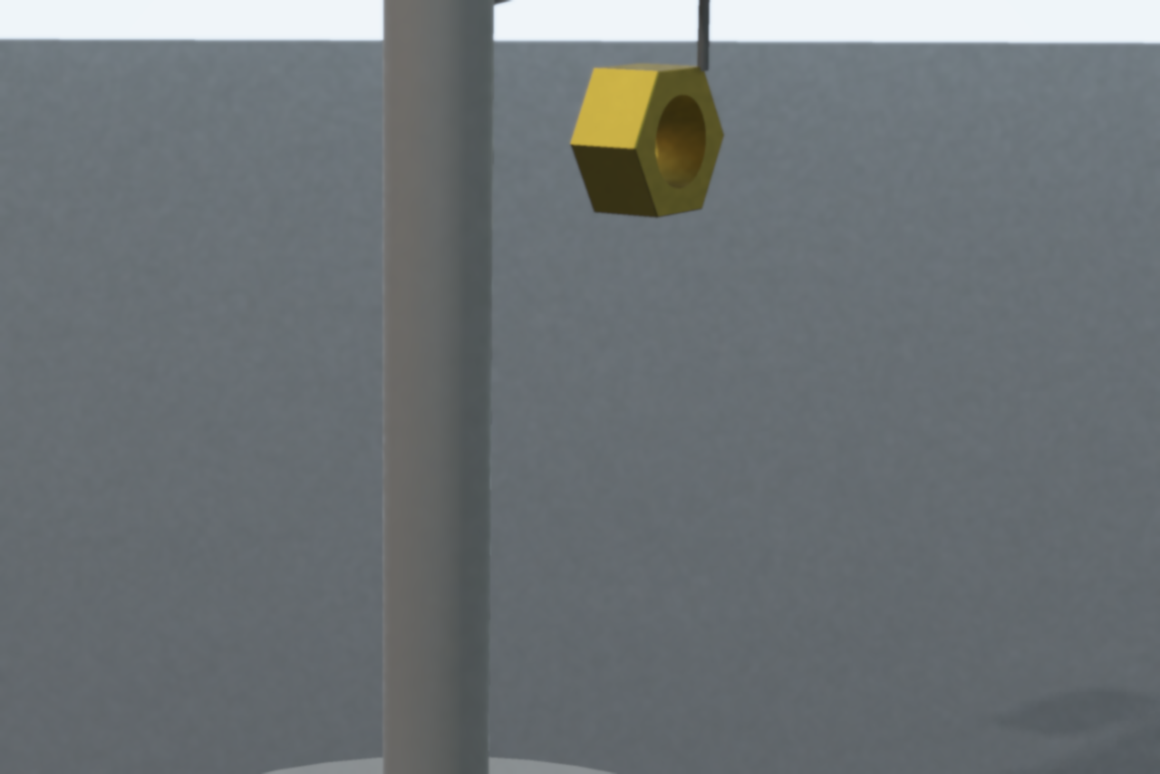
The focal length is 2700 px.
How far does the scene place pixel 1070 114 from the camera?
3.018m

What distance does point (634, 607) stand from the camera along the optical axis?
0.809 meters

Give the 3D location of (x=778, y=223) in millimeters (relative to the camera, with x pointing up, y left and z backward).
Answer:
(113, -137, -1867)

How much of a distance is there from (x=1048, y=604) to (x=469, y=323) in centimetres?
34.6

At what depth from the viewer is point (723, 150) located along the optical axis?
2.468 m

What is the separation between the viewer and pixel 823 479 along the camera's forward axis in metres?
1.000

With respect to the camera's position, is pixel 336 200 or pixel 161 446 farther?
pixel 336 200

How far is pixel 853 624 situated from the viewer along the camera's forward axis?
2.602 ft

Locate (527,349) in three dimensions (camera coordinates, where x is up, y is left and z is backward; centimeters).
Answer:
(1.8, 2.5, -129.9)

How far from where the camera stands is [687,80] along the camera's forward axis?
1.952 feet

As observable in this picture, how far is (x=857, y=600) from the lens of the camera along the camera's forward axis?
0.821m

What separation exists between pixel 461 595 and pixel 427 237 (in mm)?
71

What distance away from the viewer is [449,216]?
51.8cm

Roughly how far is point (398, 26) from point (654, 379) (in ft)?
2.328

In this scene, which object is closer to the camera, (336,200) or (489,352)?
(489,352)

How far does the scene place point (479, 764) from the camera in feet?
1.775

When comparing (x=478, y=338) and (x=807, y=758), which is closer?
(x=478, y=338)

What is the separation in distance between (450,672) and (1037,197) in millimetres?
1600

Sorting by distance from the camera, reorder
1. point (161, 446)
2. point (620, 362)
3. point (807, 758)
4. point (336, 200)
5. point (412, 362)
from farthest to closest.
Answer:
point (336, 200) → point (620, 362) → point (161, 446) → point (807, 758) → point (412, 362)

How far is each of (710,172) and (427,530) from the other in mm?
125

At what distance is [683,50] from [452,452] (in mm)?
3997

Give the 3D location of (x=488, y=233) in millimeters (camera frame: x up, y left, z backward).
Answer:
(30, 18, -525)

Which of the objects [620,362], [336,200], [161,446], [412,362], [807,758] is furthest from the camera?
[336,200]
